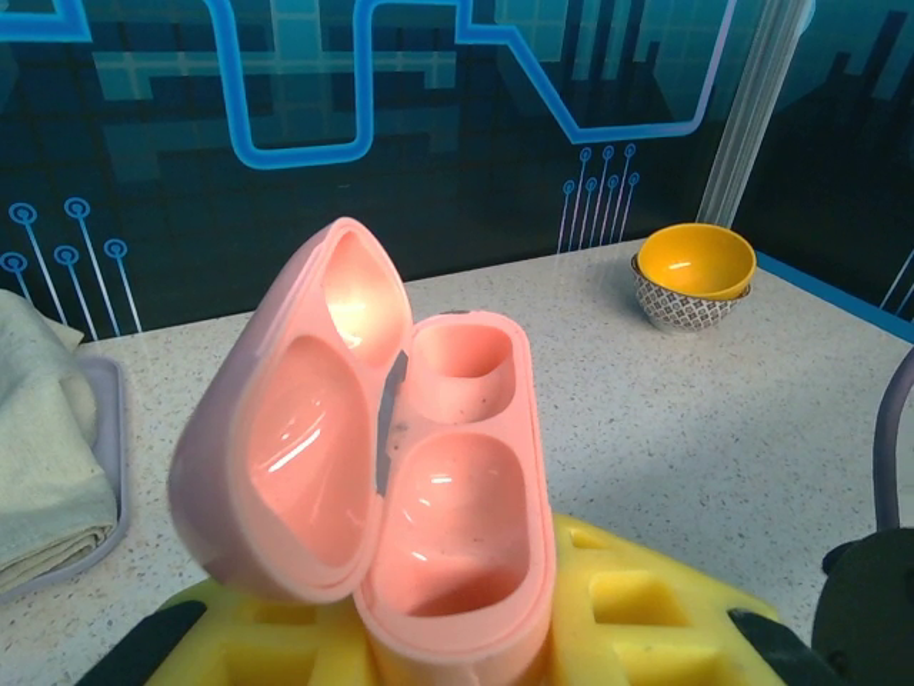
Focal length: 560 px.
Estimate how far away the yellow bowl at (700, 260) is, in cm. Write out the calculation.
Real span ≈ 11.1 cm
Edges: (642, 245), (753, 273)
Apparent span = √((753 − 642)² + (273 − 245)²) = 114 px
Distance = focal length × real span ÷ apparent span = 560 × 11.1 ÷ 114 = 54.5 cm
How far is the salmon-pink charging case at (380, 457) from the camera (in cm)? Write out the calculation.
Real span ≈ 4.0 cm
Edges: (225, 363), (554, 563)
Apparent span = √((554 − 225)² + (563 − 363)²) = 385 px
Distance = focal length × real span ÷ apparent span = 560 × 4.0 ÷ 385 = 5.8 cm
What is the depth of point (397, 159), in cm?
56.9
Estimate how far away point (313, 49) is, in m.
0.480
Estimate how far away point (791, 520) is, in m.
0.388
